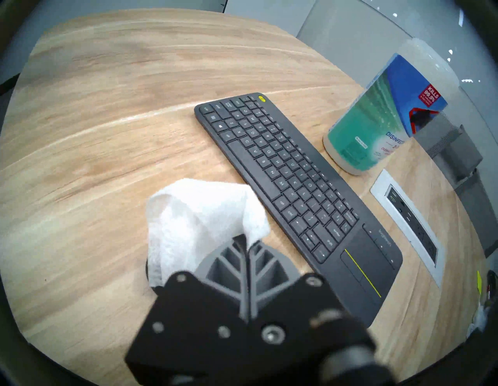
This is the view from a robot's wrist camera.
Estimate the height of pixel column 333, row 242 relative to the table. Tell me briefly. Its height is 1.6 cm.
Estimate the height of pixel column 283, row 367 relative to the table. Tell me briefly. It's 13.3 cm up.
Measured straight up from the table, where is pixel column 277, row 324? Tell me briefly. Its height is 12.4 cm.
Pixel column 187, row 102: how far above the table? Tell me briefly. It's 0.0 cm up.
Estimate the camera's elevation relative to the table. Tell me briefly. It's 17.9 cm up.
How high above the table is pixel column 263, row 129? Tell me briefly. Its height is 2.0 cm.
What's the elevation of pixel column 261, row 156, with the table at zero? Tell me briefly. It's 1.7 cm up.
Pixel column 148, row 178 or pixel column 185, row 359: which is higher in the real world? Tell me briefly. Pixel column 185, row 359 is higher.
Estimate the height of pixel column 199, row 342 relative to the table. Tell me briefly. Its height is 12.0 cm.
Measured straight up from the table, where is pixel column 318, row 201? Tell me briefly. It's 1.8 cm up.
